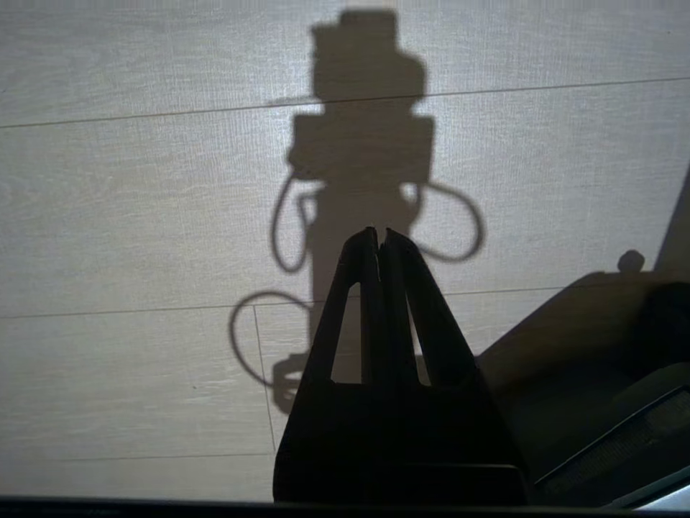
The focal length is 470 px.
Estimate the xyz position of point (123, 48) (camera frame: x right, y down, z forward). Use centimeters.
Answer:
(-19.7, -18.7, 41.3)

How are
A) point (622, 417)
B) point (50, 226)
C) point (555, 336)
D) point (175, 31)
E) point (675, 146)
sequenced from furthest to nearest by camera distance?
point (555, 336) → point (50, 226) → point (675, 146) → point (175, 31) → point (622, 417)

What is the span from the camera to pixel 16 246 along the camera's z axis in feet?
1.560

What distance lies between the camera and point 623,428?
31.2cm

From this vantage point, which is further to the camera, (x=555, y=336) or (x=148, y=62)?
(x=555, y=336)

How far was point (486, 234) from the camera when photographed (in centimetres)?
46.7

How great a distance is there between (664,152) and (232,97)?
1.328ft

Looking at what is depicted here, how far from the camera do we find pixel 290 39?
0.410 m

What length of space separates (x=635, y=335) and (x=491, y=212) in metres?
0.214

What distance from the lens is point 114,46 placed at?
1.353 feet

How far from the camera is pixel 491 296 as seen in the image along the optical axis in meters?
0.487

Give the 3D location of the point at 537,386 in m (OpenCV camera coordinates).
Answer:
(0.208, 0.138, 0.505)

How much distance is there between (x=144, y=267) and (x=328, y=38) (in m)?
0.289

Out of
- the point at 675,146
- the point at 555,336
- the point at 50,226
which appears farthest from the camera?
the point at 555,336

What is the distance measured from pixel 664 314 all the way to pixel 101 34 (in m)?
0.575

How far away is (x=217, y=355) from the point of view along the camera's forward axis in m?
0.513

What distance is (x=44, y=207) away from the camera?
46.1 centimetres

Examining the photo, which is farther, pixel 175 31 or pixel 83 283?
pixel 83 283

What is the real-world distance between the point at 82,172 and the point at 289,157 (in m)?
0.203

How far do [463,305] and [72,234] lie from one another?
1.345ft

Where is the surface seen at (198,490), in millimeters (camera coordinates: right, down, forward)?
(-185, 292, 578)

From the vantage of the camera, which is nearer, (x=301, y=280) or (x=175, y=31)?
(x=175, y=31)

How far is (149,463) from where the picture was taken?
0.566 metres
